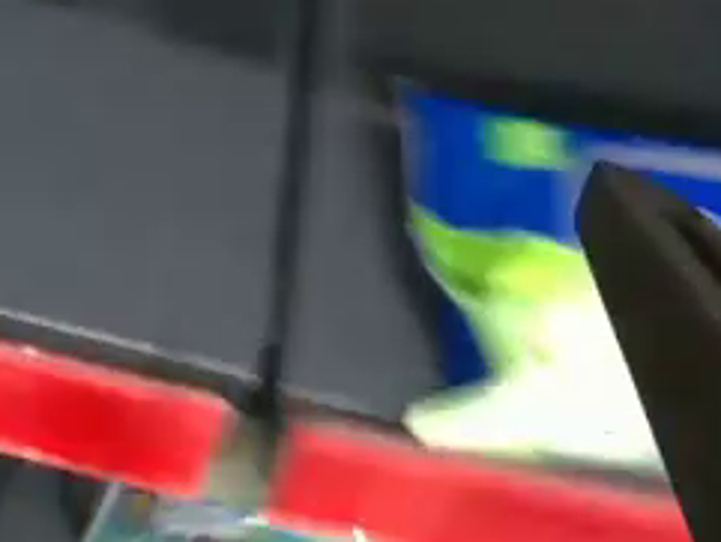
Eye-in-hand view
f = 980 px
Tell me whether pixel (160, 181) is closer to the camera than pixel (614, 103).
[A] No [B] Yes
[B] Yes
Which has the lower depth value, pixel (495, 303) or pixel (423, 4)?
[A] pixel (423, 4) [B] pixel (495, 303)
[B] pixel (495, 303)
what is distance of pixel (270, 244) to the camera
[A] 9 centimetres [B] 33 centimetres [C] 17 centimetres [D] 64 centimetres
[B] 33 centimetres
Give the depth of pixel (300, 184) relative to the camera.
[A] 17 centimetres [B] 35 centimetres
[B] 35 centimetres
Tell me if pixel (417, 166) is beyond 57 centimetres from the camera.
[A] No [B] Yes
[A] No
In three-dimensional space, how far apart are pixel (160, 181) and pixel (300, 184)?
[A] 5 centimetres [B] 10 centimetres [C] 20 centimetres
[A] 5 centimetres
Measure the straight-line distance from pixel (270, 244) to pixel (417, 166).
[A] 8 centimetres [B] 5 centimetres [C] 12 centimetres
[B] 5 centimetres
